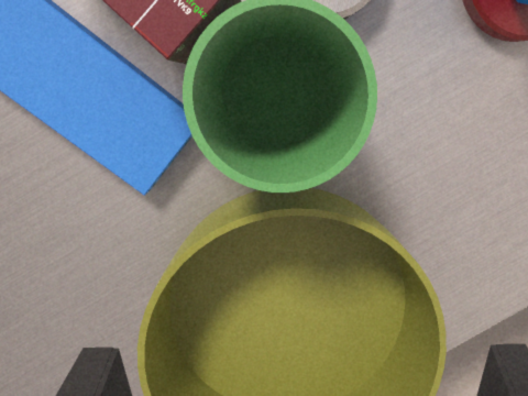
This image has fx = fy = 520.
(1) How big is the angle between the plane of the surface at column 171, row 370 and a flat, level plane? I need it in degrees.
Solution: 88°
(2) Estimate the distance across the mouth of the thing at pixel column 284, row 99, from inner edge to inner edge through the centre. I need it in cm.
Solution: 8.4 cm
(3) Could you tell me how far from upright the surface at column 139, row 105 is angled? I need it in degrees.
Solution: 90°
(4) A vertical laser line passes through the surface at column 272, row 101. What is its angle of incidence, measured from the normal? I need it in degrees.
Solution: 0°
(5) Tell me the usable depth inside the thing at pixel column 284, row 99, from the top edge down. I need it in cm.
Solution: 13.3 cm
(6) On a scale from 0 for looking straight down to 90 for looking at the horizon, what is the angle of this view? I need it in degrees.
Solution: 13°
